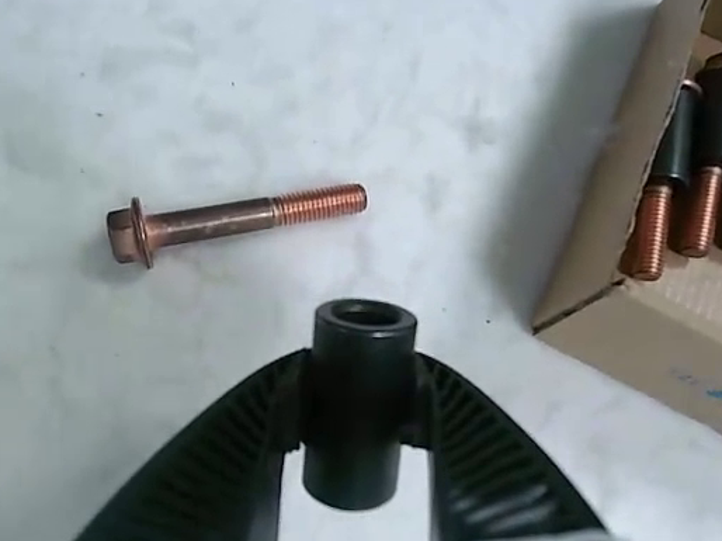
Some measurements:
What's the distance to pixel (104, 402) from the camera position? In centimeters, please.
17.4 cm from the camera.
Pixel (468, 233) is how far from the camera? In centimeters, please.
20.2 cm, roughly.
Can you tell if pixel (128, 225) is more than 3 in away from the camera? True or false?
True.
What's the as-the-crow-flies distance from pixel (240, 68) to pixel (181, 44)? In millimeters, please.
Close to 21 mm.
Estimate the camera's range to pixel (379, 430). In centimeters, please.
Maybe 12.2 cm.
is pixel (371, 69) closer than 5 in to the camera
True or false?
False.
